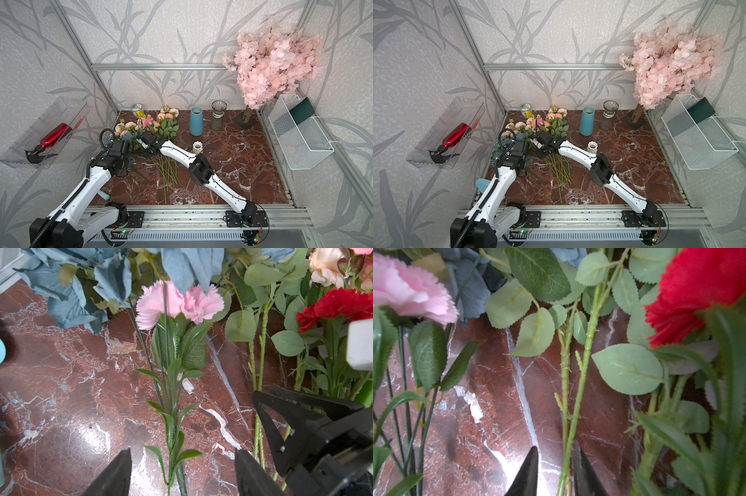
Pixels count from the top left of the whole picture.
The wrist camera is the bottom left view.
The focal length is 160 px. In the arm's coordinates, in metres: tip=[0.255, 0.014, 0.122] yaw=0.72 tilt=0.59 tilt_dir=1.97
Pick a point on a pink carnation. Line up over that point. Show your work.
Pink carnation: pixel (178, 304)
Where the gripper would land: (165, 418)
Gap right in the image: about 0.001 m
Gap up in the image: about 0.101 m
Image right, in the arm's axes = (cos(yaw), sin(yaw)) = (cos(0.72), sin(0.72)) = (0.752, 0.659)
Image up, in the arm's axes = (-sin(yaw), cos(yaw)) = (-0.659, 0.752)
Move = gap right * image right + gap up * image up = 0.001 * (0.752, 0.659) + 0.101 * (-0.659, 0.752) = (-0.066, 0.077) m
Goal = tip + move = (0.255, 0.014) + (-0.066, 0.077) = (0.189, 0.091) m
Length of the move = sqrt((-0.066)^2 + 0.077^2) = 0.101 m
Lined up before moving (within 0.02 m)? 0.101 >= 0.02, so no
